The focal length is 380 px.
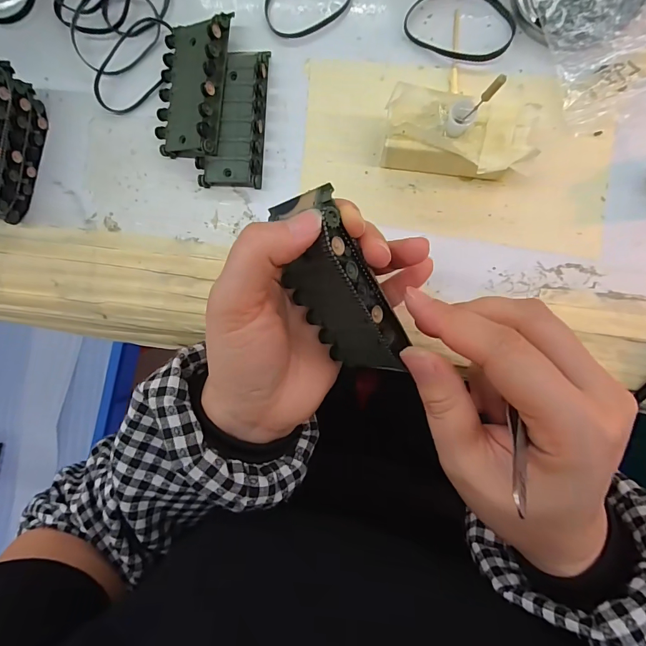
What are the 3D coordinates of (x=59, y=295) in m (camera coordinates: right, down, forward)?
(-0.190, -0.020, 0.272)

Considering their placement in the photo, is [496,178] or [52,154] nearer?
[496,178]

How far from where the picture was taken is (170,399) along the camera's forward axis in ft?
0.594

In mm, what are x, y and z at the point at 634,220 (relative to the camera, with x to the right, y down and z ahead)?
(190, -63, 237)

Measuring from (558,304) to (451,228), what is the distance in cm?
8.1

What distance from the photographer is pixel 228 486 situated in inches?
7.18

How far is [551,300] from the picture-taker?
24.5 centimetres

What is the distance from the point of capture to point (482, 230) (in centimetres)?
24.8

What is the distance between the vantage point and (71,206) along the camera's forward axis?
27.7cm

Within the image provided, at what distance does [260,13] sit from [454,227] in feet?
0.670

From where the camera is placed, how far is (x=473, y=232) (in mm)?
248

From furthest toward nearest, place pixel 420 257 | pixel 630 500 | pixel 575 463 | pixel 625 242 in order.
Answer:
pixel 625 242, pixel 630 500, pixel 420 257, pixel 575 463

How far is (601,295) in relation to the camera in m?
0.242

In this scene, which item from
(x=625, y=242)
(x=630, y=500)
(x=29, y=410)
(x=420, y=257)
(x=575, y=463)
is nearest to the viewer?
(x=575, y=463)

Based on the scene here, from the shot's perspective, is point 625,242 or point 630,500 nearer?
point 630,500

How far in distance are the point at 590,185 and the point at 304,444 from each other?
237mm

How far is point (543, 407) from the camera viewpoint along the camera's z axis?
14.0 cm

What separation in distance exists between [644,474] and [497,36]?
1.391 ft

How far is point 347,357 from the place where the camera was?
217mm

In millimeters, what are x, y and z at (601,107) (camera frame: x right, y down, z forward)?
(170, -132, 232)

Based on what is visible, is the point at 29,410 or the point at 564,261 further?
the point at 29,410

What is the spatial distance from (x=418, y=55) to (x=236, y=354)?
0.235 metres

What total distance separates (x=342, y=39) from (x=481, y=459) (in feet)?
0.896
